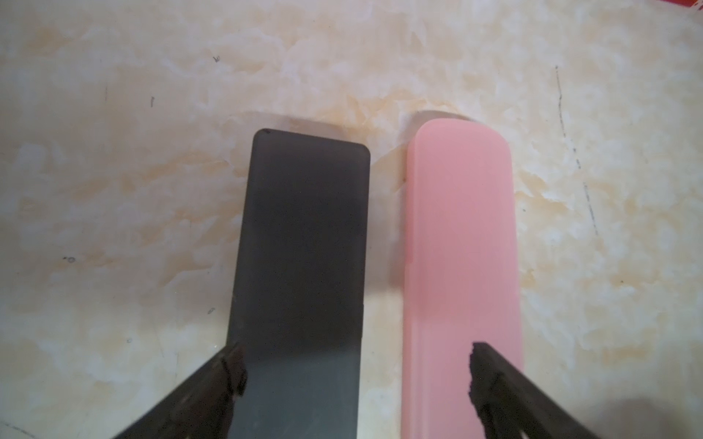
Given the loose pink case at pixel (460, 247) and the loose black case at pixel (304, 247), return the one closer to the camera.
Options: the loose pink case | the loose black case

the loose black case

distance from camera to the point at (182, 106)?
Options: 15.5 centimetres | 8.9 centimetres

15.5 centimetres

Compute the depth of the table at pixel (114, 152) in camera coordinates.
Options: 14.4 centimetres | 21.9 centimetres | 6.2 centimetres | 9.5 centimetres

14.4 centimetres

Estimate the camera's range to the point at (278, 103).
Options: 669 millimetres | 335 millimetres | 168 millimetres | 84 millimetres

168 millimetres

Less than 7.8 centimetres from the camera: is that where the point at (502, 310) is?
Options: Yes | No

No

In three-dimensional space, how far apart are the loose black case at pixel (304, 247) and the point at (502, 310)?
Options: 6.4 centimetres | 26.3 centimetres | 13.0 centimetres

13.0 centimetres

